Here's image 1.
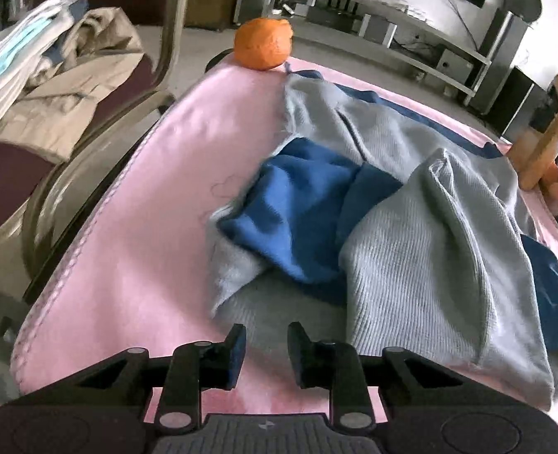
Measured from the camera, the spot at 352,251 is 204 mm away.
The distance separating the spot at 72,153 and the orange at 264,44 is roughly 330 mm.
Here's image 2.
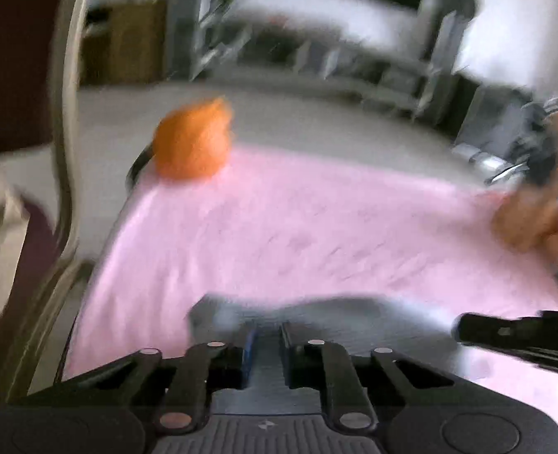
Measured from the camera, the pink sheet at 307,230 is 333 mm away.
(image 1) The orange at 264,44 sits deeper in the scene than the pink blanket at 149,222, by 196 mm.
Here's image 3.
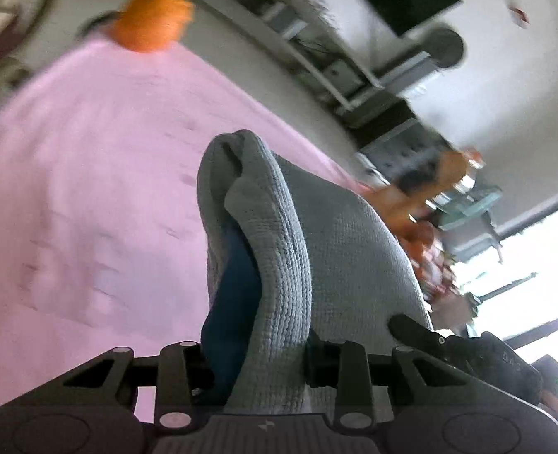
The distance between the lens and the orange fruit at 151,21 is 308 mm.
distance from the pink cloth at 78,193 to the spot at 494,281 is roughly 3224 mm
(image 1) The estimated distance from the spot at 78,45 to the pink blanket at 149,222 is 261 mm.
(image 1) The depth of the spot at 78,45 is 263 mm.
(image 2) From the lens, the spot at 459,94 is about 1911 mm away.
